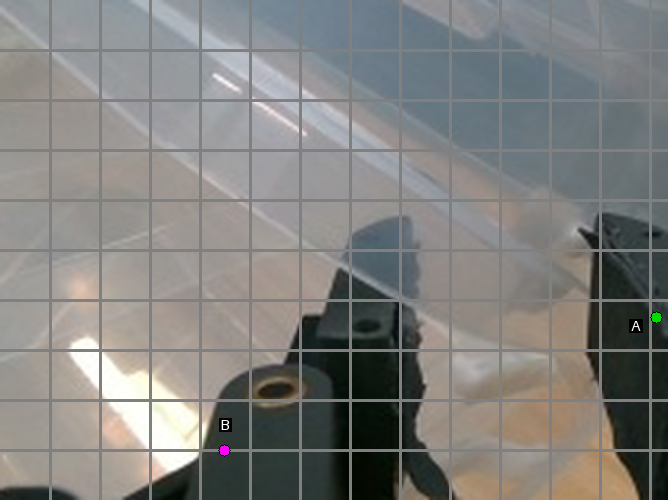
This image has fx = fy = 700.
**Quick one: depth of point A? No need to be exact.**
3 in.

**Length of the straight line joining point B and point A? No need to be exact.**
It's about 2 in.

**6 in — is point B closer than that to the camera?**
Yes

